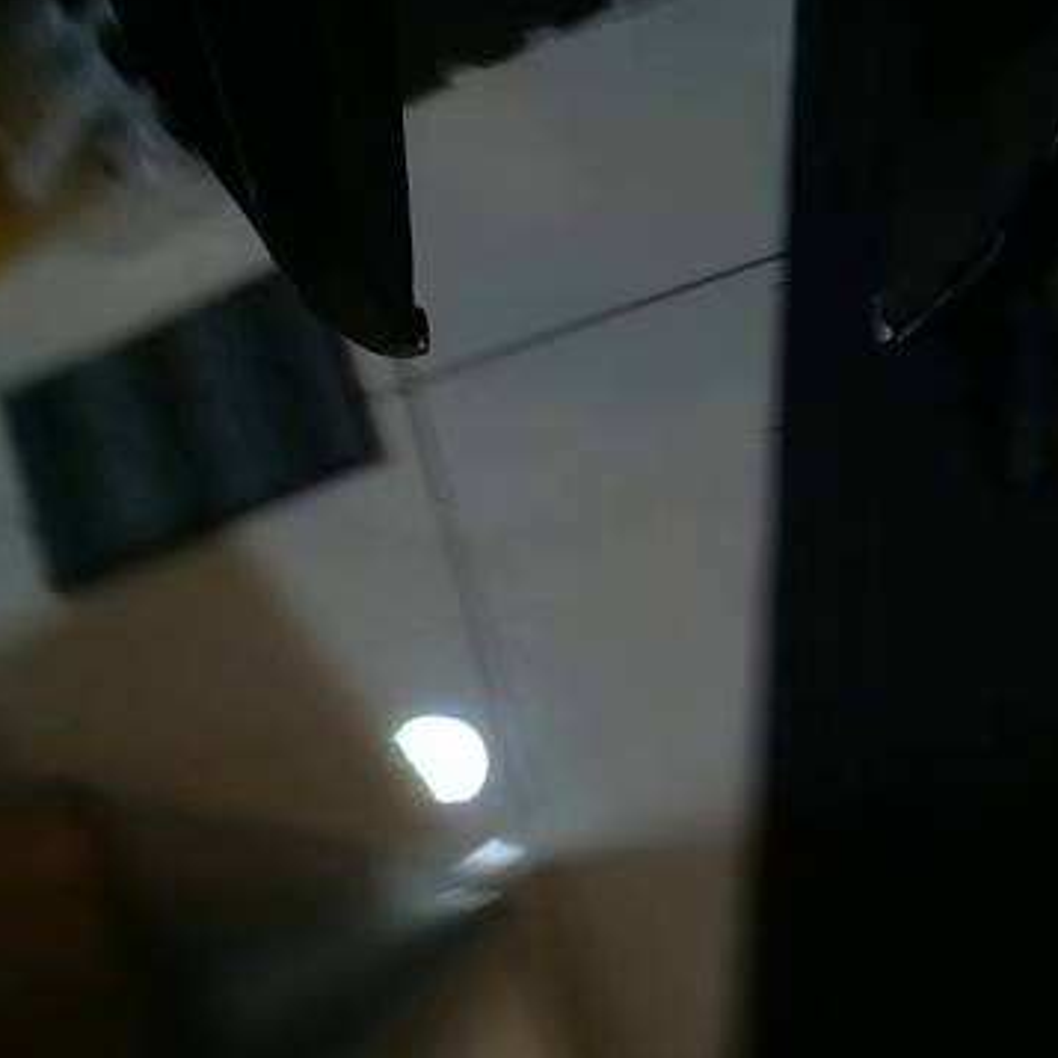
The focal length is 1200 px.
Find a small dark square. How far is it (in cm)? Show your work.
Position in the image: (220, 448)
Edge pixels: (142, 335), (224, 522)
Size in the image = sqrt((224 - 142)^2 + (522 - 335)^2) = 204 px
Real size: about 15.2 cm
Depth = focal length * real size / size in the image = 1200 * 15.2 / 204 = 89.4 cm
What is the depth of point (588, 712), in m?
0.894
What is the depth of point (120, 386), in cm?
88.7
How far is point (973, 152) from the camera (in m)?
0.091
